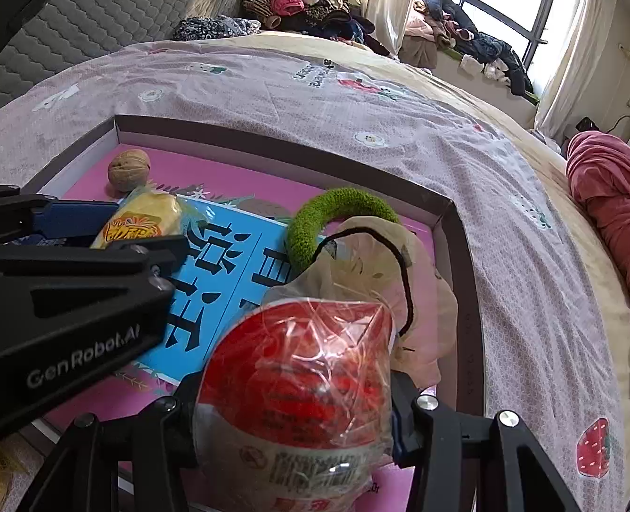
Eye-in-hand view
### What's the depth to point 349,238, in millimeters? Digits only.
114

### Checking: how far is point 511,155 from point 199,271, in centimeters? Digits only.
59.0

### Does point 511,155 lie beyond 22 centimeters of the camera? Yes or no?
yes

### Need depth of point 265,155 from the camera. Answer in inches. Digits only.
8.3

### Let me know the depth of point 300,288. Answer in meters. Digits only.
0.110

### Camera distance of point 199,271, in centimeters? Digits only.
14.9

